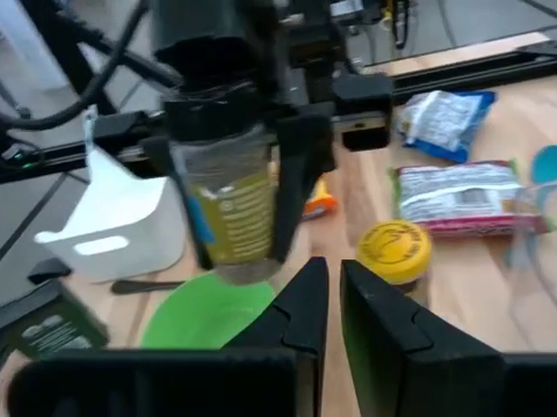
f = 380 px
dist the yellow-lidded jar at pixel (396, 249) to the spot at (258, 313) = 170 millimetres
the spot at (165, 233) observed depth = 426 millimetres
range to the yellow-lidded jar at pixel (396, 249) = 241 millimetres
